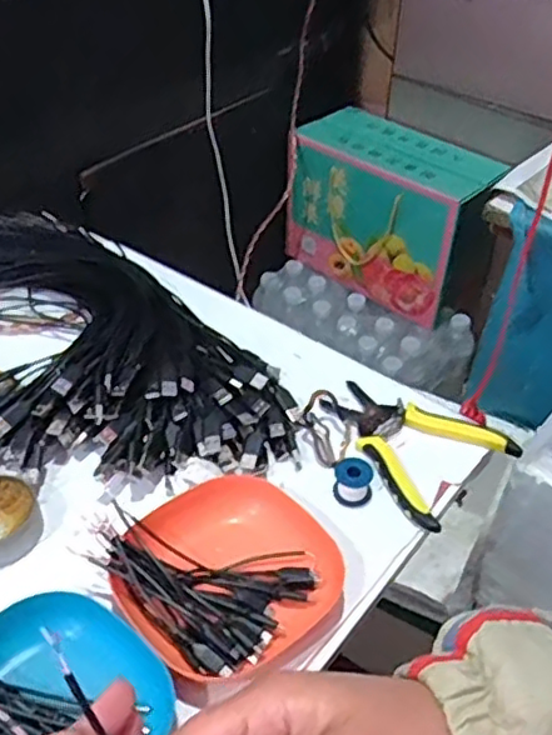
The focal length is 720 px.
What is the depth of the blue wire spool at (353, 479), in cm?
56.5
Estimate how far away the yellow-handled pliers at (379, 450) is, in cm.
60.8
